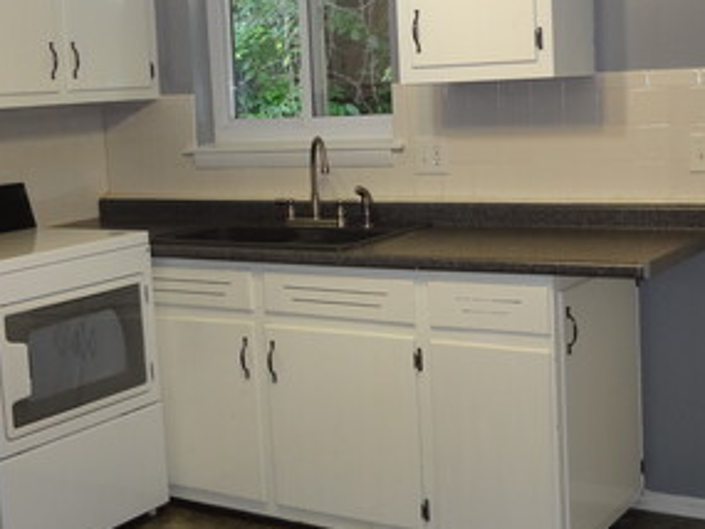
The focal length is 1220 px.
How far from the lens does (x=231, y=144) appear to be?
4581 mm

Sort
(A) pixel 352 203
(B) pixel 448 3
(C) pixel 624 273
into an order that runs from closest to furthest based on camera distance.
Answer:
(C) pixel 624 273 → (B) pixel 448 3 → (A) pixel 352 203

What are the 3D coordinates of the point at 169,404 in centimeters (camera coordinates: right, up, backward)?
(-61, -46, -406)

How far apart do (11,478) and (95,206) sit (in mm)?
1553

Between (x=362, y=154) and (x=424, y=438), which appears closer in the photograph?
(x=424, y=438)

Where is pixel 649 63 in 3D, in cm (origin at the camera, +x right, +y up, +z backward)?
(89, 61, -364)

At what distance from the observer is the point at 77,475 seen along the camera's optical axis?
374 centimetres

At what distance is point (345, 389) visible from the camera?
3.63m

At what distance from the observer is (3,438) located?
3497mm

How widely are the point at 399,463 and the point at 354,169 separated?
114 cm

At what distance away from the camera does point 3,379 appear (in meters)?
3.49

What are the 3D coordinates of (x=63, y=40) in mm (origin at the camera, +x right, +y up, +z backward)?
(-1005, 778, -4202)

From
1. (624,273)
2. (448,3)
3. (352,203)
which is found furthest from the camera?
(352,203)

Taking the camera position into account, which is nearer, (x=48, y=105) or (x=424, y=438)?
(x=424, y=438)

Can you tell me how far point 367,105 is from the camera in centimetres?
434

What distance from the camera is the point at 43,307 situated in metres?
3.62

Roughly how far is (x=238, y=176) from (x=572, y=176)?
1335mm

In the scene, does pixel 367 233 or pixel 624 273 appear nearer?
pixel 624 273

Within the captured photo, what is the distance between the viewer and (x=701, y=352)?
12.2 ft

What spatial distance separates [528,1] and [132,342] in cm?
164

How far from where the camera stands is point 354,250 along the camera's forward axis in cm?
351

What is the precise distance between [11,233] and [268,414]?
117 cm

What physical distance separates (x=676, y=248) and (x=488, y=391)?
64 cm
